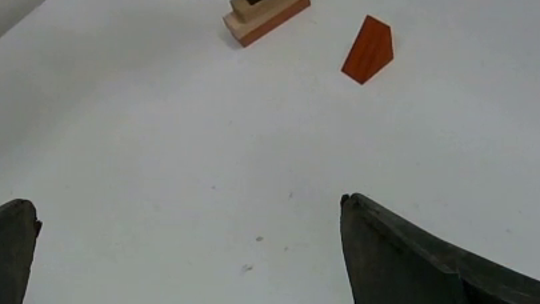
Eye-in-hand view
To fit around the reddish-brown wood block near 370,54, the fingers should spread 0.037 m.
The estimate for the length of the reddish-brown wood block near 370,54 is 0.057 m.
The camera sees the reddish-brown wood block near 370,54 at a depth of 0.484 m.
